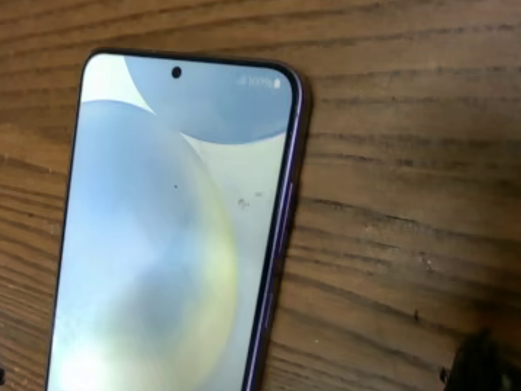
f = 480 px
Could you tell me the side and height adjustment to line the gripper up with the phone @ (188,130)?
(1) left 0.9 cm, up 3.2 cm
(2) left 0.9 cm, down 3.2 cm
(1) left 0.9 cm, up 3.2 cm
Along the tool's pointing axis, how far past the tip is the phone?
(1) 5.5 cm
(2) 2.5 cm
(1) 5.5 cm
